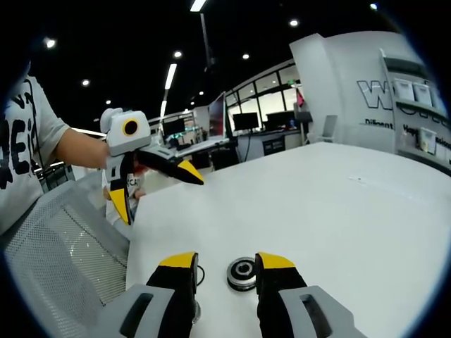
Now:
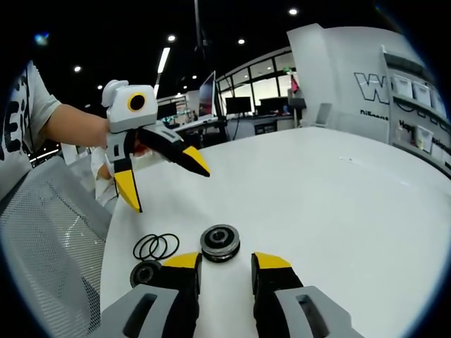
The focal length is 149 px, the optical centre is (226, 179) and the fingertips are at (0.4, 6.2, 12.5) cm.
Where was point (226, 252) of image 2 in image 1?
[250, 283]
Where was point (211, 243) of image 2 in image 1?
[236, 274]
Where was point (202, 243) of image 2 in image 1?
[228, 274]
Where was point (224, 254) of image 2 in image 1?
[249, 285]
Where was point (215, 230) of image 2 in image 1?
[240, 263]
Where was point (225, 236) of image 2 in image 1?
[249, 269]
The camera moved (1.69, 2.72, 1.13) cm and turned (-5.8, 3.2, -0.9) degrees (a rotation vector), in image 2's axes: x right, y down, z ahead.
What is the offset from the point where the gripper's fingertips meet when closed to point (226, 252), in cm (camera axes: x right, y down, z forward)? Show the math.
In image 1: (250, 283)
Lens distortion: too large to triangulate
Estimated depth ≈ 13.1 cm
Right of the camera ≈ 0.0 cm
Down from the camera ≈ 6.9 cm
Offset = (right, down, depth) − fingertips = (0.0, 6.9, 13.1) − (0.4, 6.2, 12.5) = (-0.4, 0.7, 0.6) cm
Between the fingers? maybe
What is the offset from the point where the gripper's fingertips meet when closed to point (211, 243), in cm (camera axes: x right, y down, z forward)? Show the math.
In image 1: (236, 274)
Lens distortion: too large to triangulate
Estimated depth ≈ 14.0 cm
Right of the camera ≈ -1.6 cm
Down from the camera ≈ 6.4 cm
Offset = (right, down, depth) − fingertips = (-1.6, 6.4, 14.0) − (0.4, 6.2, 12.5) = (-2.0, 0.2, 1.5) cm
Between the fingers? maybe
